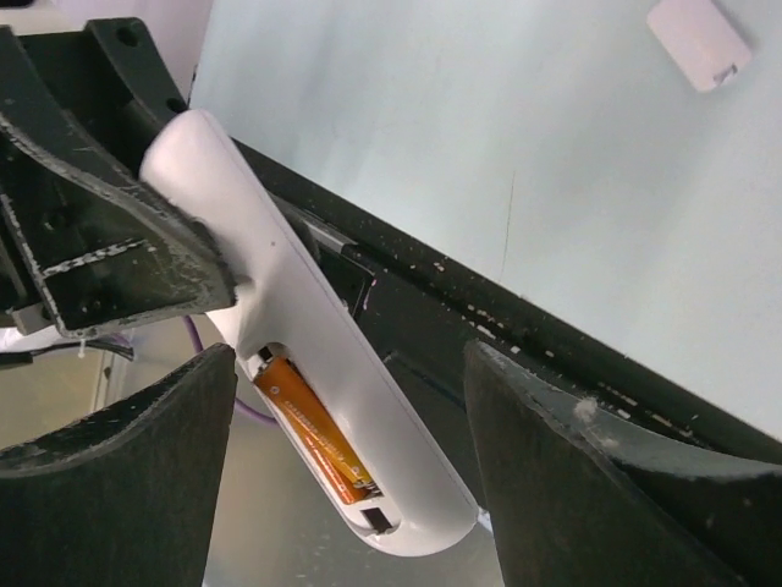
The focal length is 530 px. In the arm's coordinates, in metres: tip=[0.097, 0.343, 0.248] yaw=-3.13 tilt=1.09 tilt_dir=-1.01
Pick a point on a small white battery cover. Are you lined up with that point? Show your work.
Small white battery cover: pixel (694, 31)
Where the gripper would land, going straight down: (622, 317)
Gap right in the picture ≈ 0.036 m
Gap up in the picture ≈ 0.157 m
Picture right, in the arm's axes = (cos(yaw), sin(yaw)) = (cos(-3.13), sin(-3.13)) = (-1.000, -0.012)
Picture up, in the arm's axes = (-sin(yaw), cos(yaw)) = (0.012, -1.000)
Move = gap right × picture right + gap up × picture up = 0.036 × (-1.000, -0.012) + 0.157 × (0.012, -1.000) = (-0.034, -0.157) m
Target = tip + move = (0.097, 0.343) + (-0.034, -0.157) = (0.063, 0.186) m
Length of the move = √((-0.034)² + (-0.157)²) = 0.161 m
Lined up (within 0.02 m)? 0.161 ≥ 0.02, so no
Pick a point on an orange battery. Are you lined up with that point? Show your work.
Orange battery: pixel (280, 382)
Where the gripper would land, going straight down: (622, 317)
Gap right in the picture ≈ -0.009 m
Gap up in the picture ≈ -0.007 m
Picture right, in the arm's axes = (cos(yaw), sin(yaw)) = (cos(-3.13), sin(-3.13)) = (-1.000, -0.012)
Picture up, in the arm's axes = (-sin(yaw), cos(yaw)) = (0.012, -1.000)
Move = gap right × picture right + gap up × picture up = -0.009 × (-1.000, -0.012) + (-0.007) × (0.012, -1.000) = (0.009, 0.007) m
Target = tip + move = (0.097, 0.343) + (0.009, 0.007) = (0.106, 0.350) m
Length of the move = √(0.009² + 0.007²) = 0.011 m
Lined up (within 0.02 m)? 0.011 < 0.02, so yes
